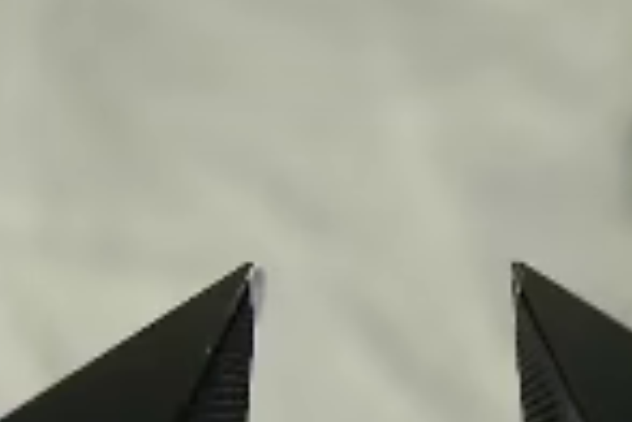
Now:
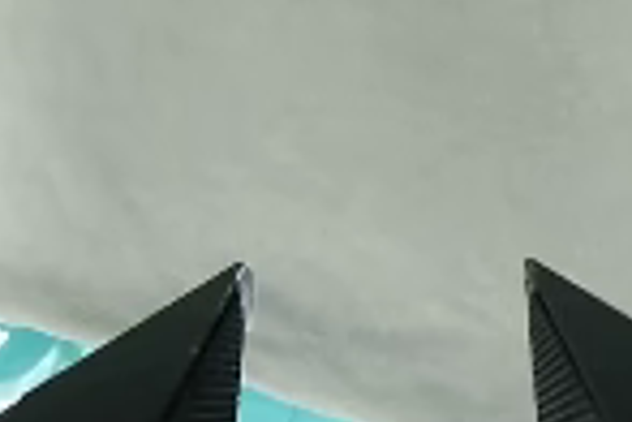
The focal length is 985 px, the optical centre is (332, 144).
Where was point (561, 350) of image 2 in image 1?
on the gripper
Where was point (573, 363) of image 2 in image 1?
on the gripper
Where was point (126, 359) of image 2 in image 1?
on the gripper
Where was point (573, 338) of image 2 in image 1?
on the gripper
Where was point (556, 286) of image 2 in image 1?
on the gripper
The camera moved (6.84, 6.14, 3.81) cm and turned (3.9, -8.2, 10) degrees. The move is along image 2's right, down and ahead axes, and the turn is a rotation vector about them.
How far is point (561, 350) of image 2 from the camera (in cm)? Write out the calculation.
Match in image 1: it moves with the camera, so can't triangulate
Depth: about 14.2 cm
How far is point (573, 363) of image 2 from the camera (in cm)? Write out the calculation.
Match in image 1: it moves with the camera, so can't triangulate
Depth: about 13.4 cm
